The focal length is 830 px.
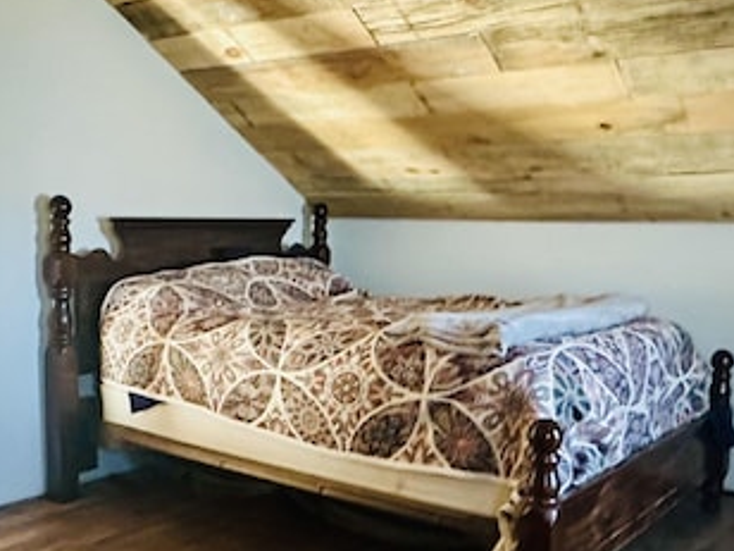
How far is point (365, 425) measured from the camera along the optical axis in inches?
98.2

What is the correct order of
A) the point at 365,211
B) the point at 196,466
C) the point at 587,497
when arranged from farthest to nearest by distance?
the point at 365,211 > the point at 196,466 > the point at 587,497

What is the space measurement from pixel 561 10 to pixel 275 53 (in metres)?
1.25

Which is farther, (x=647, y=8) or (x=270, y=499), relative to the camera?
(x=270, y=499)

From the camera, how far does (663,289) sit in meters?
3.78

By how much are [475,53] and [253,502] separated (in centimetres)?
198

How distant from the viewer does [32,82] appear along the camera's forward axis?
327 centimetres

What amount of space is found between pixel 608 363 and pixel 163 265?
6.72ft

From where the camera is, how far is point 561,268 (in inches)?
160

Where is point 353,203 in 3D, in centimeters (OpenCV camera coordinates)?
(-8, -39, 459)

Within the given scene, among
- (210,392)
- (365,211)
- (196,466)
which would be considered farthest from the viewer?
(365,211)

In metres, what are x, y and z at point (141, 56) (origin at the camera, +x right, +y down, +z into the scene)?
(-1.01, -0.98, 3.71)

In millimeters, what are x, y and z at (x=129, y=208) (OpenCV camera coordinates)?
(-1056, -293, 3654)

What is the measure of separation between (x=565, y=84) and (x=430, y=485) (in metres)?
1.56

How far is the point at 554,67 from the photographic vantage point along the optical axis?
9.86 ft

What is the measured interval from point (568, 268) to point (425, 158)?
34.7 inches

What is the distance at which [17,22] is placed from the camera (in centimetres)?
322

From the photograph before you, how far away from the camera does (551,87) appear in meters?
3.10

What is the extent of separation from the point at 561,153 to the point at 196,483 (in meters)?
2.10

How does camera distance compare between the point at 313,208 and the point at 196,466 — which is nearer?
the point at 196,466

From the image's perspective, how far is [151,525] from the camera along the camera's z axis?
10.1 feet

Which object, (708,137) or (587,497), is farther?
(708,137)

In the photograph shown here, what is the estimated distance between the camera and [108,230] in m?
3.55
